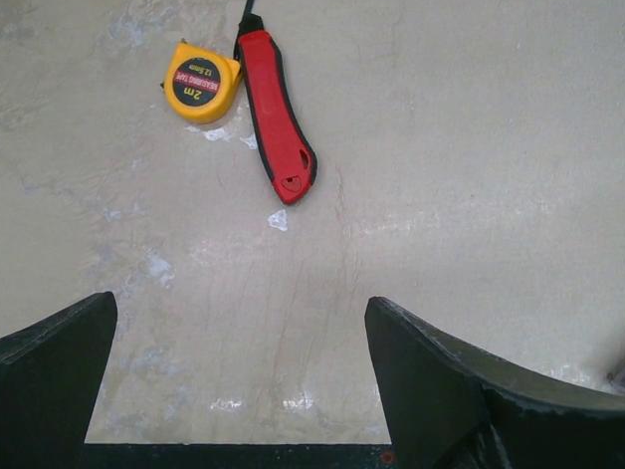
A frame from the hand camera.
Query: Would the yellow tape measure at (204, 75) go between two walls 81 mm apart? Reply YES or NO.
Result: YES
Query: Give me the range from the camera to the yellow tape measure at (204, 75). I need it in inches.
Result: 13.5
